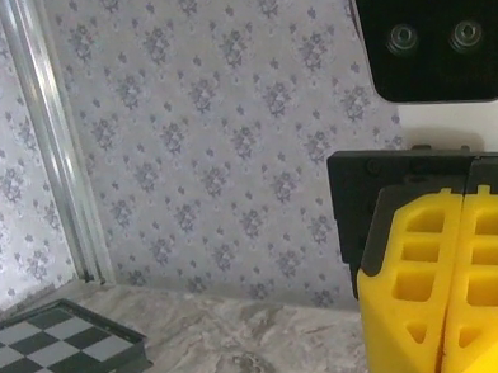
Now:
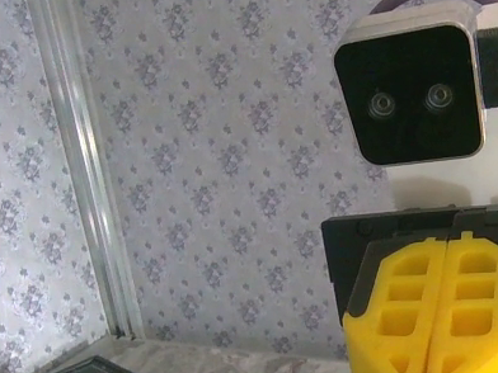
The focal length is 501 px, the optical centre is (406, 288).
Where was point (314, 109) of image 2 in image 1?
[290, 41]
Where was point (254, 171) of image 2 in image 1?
[227, 108]
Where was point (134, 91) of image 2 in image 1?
[93, 15]
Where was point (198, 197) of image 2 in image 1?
[168, 135]
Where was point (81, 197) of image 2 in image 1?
[41, 132]
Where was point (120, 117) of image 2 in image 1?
[79, 43]
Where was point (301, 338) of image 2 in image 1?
[278, 284]
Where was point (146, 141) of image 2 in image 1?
[109, 72]
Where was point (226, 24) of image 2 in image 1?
out of view
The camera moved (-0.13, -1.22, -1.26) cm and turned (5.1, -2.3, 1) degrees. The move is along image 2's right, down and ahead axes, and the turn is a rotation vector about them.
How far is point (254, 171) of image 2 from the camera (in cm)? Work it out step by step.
Match in image 1: (227, 108)
Lens distortion: small
Corrected for the turn = (227, 108) rotated by (-5.1, 2.3, -1) degrees = (251, 162)
Disparity in y = 162 − 171 = -9 px, too small to triangulate
Depth ≈ 77.9 cm
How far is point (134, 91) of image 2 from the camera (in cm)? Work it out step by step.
Match in image 1: (93, 15)
Lens distortion: too large to triangulate
Depth ≈ 76.6 cm
